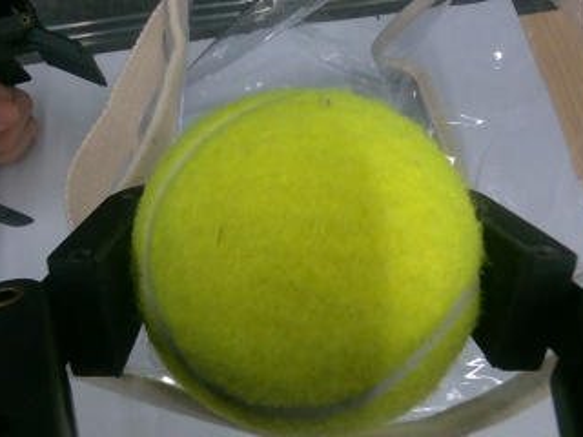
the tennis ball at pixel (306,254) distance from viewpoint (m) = 0.07
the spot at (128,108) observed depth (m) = 0.15
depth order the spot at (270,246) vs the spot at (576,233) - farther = spot at (576,233)
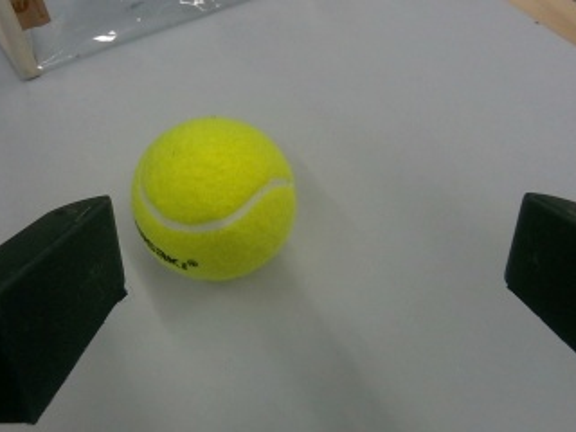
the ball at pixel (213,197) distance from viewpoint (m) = 0.13
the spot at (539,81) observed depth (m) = 0.26
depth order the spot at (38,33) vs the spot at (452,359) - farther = spot at (38,33)
